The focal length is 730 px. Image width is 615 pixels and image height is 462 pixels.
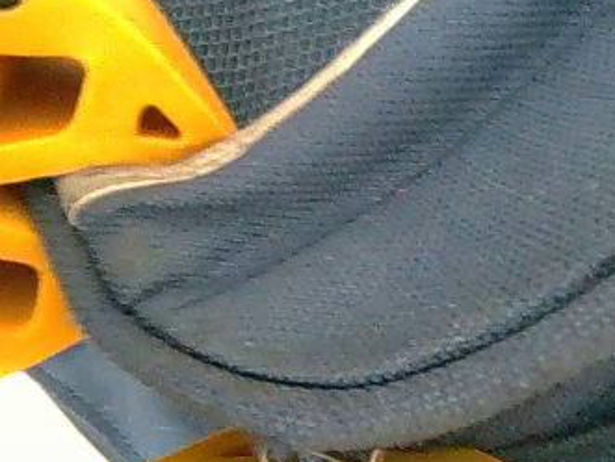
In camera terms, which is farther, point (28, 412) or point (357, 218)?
point (28, 412)

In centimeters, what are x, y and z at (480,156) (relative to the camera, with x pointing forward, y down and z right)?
(7.4, -0.8, 1.8)

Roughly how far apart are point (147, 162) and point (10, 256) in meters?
0.019

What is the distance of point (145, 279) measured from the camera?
7.6 centimetres

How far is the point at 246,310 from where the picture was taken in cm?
7.4

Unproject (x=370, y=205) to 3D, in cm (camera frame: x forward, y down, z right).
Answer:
(7.8, -0.3, 0.7)

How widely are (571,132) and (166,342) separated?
45 millimetres

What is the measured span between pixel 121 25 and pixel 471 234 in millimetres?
41

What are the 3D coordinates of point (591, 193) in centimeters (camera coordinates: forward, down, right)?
(6.3, -0.3, 2.5)

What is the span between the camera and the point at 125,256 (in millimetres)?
78

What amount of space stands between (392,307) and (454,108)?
2.3 cm

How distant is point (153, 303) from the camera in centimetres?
7.6

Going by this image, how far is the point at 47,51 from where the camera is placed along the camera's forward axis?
0.073 metres

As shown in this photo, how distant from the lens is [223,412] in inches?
2.68

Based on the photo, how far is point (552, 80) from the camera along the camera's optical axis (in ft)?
0.246

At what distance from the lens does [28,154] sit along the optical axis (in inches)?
3.08

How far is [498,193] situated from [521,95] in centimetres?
1.3

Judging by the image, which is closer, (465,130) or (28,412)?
(465,130)

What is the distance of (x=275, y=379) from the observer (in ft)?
0.221

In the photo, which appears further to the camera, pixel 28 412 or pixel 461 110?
pixel 28 412
